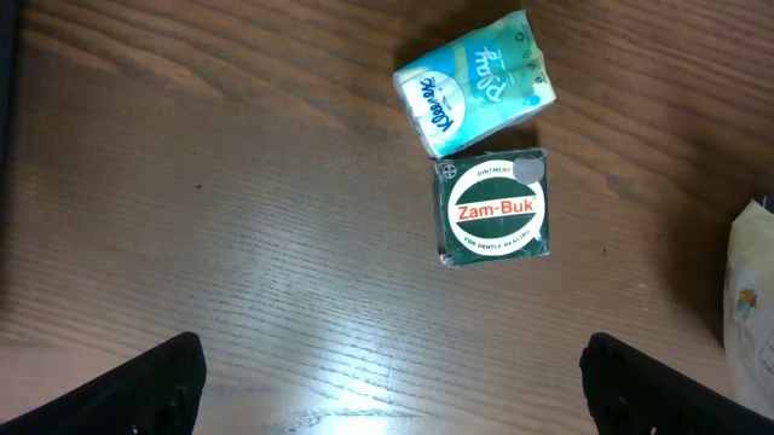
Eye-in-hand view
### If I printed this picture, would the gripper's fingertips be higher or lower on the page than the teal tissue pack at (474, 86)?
The gripper's fingertips are lower in the picture.

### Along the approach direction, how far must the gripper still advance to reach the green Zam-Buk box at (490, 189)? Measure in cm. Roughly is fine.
About 14 centimetres along the axis.

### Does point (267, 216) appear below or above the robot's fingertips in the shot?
Point (267, 216) appears above the robot's fingertips in the shot.

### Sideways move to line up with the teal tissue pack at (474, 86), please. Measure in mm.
It comes to 44 millimetres to the right.

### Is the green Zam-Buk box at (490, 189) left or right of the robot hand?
Hmm, right.

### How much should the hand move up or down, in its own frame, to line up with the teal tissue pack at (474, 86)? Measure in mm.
Go 44 millimetres up.

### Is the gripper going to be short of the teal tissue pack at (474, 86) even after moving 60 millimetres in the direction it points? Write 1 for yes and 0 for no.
1

